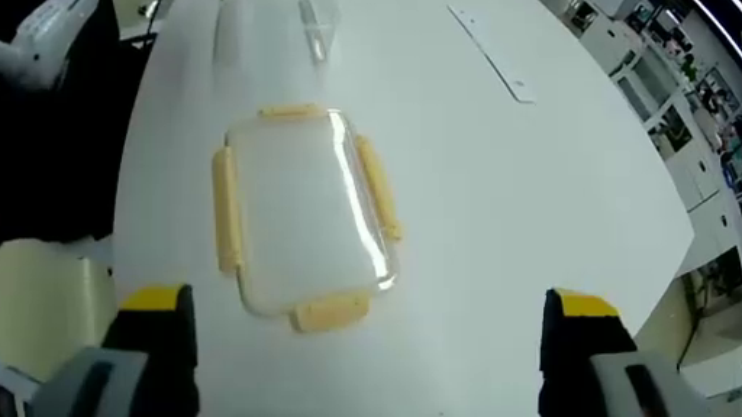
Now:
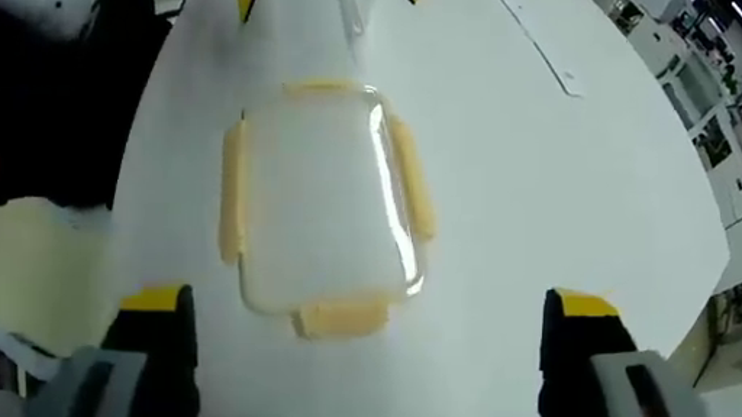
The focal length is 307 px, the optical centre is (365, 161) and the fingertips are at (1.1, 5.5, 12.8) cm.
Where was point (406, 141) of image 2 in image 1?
[371, 155]
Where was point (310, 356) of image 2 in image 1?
[306, 350]
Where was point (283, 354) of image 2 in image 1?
[281, 349]
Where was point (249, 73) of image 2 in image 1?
[227, 101]
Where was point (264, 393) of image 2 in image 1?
[270, 388]
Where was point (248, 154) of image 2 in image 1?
[235, 174]
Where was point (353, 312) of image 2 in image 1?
[340, 309]
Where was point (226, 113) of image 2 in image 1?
[211, 139]
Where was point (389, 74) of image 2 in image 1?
[351, 95]
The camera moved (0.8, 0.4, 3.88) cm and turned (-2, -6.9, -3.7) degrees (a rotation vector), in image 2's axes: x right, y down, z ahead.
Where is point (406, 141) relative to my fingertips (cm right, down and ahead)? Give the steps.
Match in image 1: (371, 155)
Lens distortion: small
Corrected for the turn = (371, 155) rotated by (2, 6.9, 3.7) degrees = (409, 146)
Disparity in y = 146 - 141 = 5 px, too small to triangulate
Depth ≈ 28.1 cm
Right of the camera = (x - centre x) * depth / focal length = (406 - 365) * 28.1 / 307 = 3.8 cm
Down from the camera = (y - centre y) * depth / focal length = (141 - 161) * 28.1 / 307 = -1.8 cm
From the fingertips = (right, down, depth) - fingertips = (3.8, -1.8, 28.1) - (1.1, 5.5, 12.8) = (2.7, -7.3, 15.3) cm
Between the fingers? no
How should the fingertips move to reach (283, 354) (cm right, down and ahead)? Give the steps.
Match in image 1: (281, 349)
Lens distortion: too large to triangulate
Depth ≈ 18.0 cm
Right of the camera ≈ -5.8 cm
Down from the camera ≈ 13.7 cm
From the fingertips = (right, down, depth) - fingertips = (-5.8, 13.7, 18.0) - (1.1, 5.5, 12.8) = (-6.9, 8.2, 5.2) cm
Between the fingers? no
